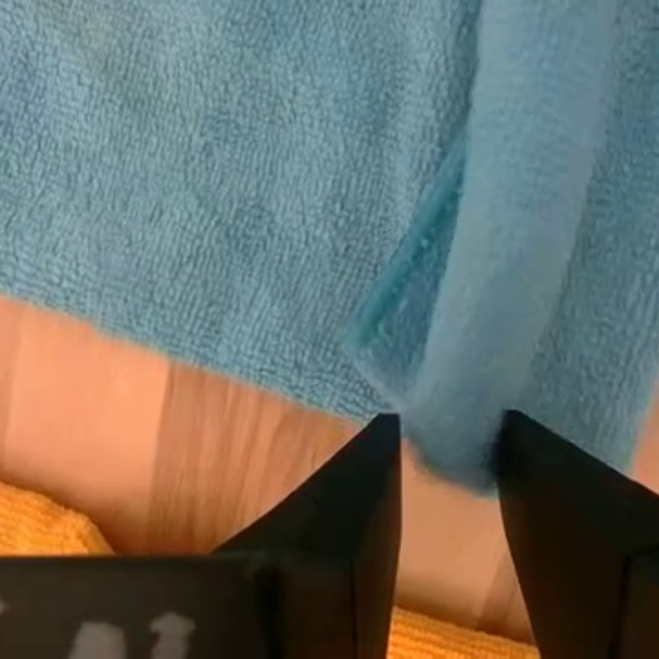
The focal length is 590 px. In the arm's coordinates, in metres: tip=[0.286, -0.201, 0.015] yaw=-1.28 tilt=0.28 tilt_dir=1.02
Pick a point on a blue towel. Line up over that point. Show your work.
Blue towel: pixel (367, 198)
Going straight down, the gripper lands at: (444, 437)
Error right in the image ~ -0.018 m
Error up in the image ~ 0.045 m
Image right, in the arm's axes = (cos(yaw), sin(yaw)) = (cos(-1.28), sin(-1.28)) = (0.287, -0.958)
Image up, in the arm's axes = (-sin(yaw), cos(yaw)) = (0.958, 0.287)
Move = error right * image right + error up * image up = -0.018 * (0.287, -0.958) + 0.045 * (0.958, 0.287) = (0.038, 0.030) m
Target = tip + move = (0.286, -0.201) + (0.038, 0.030) = (0.324, -0.171) m
Length of the move = sqrt(0.038**2 + 0.030**2) = 0.048 m
Already lined up (within 0.02 m)? 0.048 >= 0.02, so no
